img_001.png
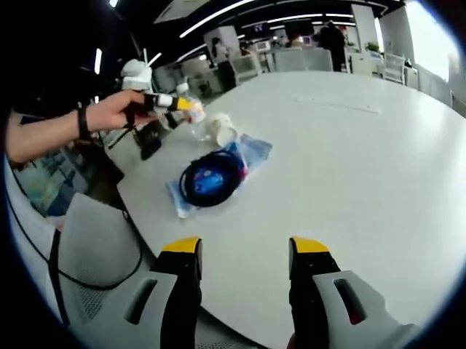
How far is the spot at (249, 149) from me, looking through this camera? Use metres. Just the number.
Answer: 0.31
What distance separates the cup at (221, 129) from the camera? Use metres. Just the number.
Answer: 0.34
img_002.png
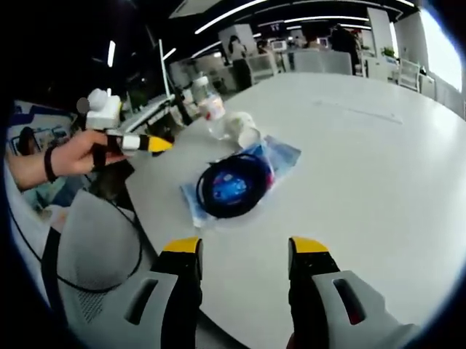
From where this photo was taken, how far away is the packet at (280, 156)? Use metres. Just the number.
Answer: 0.27
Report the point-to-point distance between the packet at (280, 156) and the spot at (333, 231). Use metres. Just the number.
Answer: 0.16
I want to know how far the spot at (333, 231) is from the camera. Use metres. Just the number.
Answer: 0.16
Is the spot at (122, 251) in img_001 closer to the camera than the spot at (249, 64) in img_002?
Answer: Yes.
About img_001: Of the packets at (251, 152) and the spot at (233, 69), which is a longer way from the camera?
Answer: spot at (233, 69)
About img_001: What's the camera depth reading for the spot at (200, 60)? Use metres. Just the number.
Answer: 3.55
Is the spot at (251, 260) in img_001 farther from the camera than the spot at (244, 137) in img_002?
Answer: No.
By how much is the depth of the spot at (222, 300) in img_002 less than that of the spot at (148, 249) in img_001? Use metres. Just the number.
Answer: 0.10
